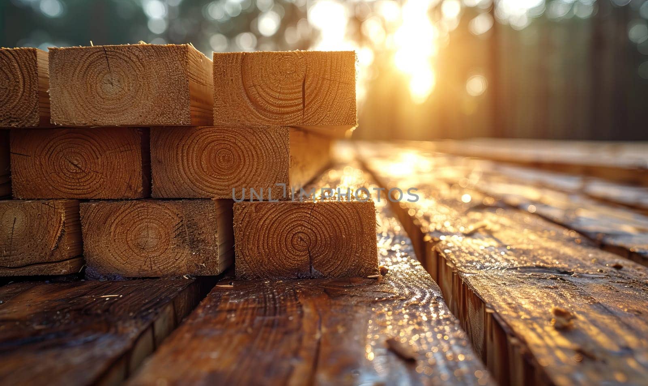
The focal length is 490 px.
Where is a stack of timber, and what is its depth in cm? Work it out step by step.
Pixel: (275, 164)
Opposite edges: (238, 53), (310, 276)
Size in pixels = sqrt((310 - 238)^2 + (276 - 53)^2) = 234 px
Physical size: about 15.0 cm
Depth = focal length * physical size / size in pixels = 490 * 15.0 / 234 = 31.4 cm
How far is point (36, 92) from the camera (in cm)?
30.3
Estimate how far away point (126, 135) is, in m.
0.32
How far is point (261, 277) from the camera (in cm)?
31.4
